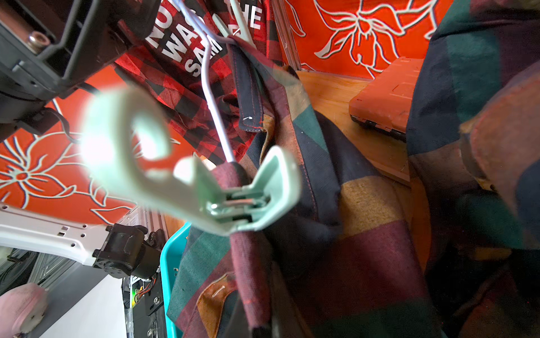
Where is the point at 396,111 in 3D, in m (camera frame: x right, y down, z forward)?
(0.268, -0.100, 0.381)

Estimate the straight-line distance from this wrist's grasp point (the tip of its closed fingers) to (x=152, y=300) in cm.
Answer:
47.5

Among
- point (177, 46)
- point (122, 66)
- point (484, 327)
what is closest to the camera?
point (484, 327)

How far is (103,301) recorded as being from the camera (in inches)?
19.52

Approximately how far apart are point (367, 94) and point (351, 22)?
22.7 cm

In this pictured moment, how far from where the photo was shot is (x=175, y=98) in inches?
14.82

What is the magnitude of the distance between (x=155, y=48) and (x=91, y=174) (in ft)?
1.57

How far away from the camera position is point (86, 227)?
1.227ft

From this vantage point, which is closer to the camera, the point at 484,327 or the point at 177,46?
the point at 484,327

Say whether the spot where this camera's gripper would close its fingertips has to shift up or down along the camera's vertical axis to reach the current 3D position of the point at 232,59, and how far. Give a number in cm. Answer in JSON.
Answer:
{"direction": "up", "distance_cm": 13.0}

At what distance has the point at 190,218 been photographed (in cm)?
7.6

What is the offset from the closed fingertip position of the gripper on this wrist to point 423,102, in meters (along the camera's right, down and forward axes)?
(0.201, -0.123, 0.144)

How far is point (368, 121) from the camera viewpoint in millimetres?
434

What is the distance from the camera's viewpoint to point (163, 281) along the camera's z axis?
0.32m

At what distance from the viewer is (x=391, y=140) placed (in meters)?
0.41

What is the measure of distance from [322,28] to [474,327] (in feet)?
2.32

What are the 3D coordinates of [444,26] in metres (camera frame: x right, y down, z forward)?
(0.186, -0.133, 0.194)

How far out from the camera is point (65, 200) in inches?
23.52

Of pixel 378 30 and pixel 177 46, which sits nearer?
pixel 177 46

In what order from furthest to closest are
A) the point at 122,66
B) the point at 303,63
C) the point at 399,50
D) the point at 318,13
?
the point at 303,63, the point at 318,13, the point at 399,50, the point at 122,66

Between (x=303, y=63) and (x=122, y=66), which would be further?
(x=303, y=63)

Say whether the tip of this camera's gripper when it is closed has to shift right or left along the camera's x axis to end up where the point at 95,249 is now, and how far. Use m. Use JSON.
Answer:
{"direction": "left", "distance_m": 0.328}

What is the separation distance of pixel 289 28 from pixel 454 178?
711 millimetres

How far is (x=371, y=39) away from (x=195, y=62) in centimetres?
46.8

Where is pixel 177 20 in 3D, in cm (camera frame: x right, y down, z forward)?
(-16.5, -25.7, 36.1)

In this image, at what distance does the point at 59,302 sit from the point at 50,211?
0.26m

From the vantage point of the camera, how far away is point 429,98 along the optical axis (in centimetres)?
23.4
